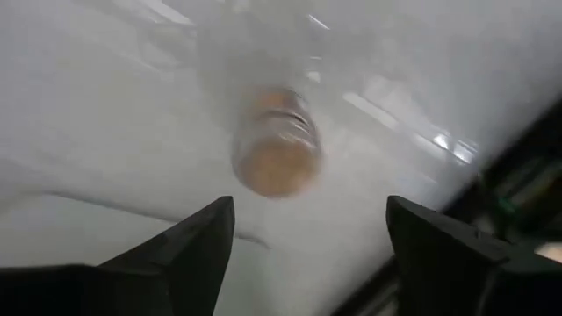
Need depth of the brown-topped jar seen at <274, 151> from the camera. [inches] 4.9
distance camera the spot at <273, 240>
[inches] 8.9
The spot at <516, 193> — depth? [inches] 7.5
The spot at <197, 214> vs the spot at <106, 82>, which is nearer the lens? spot at <197, 214>
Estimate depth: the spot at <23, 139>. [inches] 7.0
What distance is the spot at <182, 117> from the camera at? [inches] 6.9
